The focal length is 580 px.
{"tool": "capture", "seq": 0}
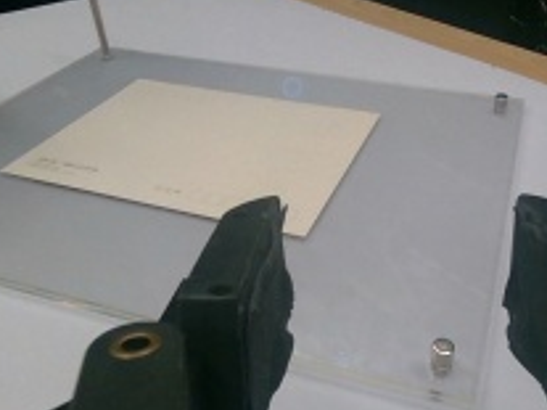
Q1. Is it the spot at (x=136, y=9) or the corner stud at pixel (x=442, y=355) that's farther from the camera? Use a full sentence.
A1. Between the spot at (x=136, y=9) and the corner stud at pixel (x=442, y=355), the greater distance from the camera belongs to the spot at (x=136, y=9).

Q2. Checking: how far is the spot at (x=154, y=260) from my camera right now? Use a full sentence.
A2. The distance from the camera to the spot at (x=154, y=260) is 26.8 cm.

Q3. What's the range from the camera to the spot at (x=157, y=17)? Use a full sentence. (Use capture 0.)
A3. The depth of the spot at (x=157, y=17) is 54.9 cm.

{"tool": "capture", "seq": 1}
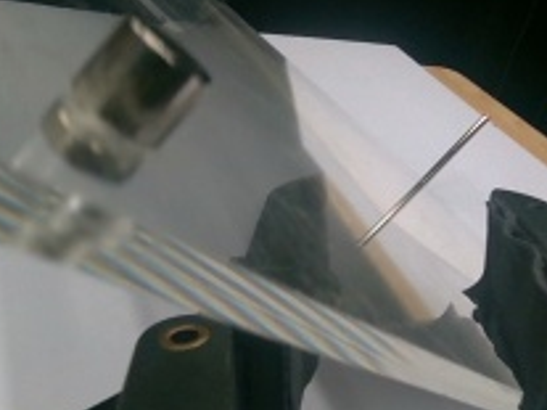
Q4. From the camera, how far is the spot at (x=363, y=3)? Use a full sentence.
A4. The spot at (x=363, y=3) has a depth from the camera of 128.8 cm.

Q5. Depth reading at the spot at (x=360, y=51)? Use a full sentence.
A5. By my estimate, the spot at (x=360, y=51) is 63.6 cm from the camera.

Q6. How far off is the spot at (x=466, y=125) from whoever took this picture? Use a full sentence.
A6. Measured from the camera, the spot at (x=466, y=125) is 53.0 cm away.

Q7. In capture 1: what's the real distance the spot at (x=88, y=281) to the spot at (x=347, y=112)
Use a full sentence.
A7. In the real scene, the spot at (x=88, y=281) and the spot at (x=347, y=112) are separated by 28.0 cm, point to point.

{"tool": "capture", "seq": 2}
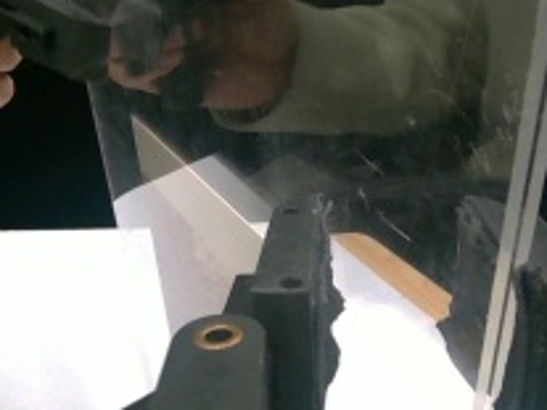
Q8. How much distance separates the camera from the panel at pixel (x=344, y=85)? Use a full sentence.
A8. The panel at pixel (x=344, y=85) is at a depth of 11.1 cm.

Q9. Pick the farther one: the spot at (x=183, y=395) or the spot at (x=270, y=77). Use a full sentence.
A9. Between the spot at (x=183, y=395) and the spot at (x=270, y=77), the one lying at greater depth is the spot at (x=270, y=77).

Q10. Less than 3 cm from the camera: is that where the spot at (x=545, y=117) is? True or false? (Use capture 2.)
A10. False

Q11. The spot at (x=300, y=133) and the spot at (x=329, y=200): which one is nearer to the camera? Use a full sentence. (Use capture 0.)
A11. In the comparison between the spot at (x=300, y=133) and the spot at (x=329, y=200), the closer to the camera is the spot at (x=329, y=200).

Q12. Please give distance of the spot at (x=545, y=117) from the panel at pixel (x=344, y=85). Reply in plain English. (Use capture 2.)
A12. Straight-line distance, the spot at (x=545, y=117) to the panel at pixel (x=344, y=85): 4.9 cm.

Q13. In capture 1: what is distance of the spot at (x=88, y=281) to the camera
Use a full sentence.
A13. The distance from the camera to the spot at (x=88, y=281) is 27.4 cm.

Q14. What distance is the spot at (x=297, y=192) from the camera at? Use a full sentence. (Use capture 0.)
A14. The spot at (x=297, y=192) sits 30.4 cm from the camera.

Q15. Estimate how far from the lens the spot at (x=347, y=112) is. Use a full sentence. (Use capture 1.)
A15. Looking through the camera, the spot at (x=347, y=112) is about 48.5 cm away.

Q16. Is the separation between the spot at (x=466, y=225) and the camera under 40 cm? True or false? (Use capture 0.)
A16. True

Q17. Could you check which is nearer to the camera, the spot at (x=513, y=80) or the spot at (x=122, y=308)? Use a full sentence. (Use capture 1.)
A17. Weighing the spot at (x=513, y=80) against the spot at (x=122, y=308) for camera distance, the nearer is the spot at (x=122, y=308).

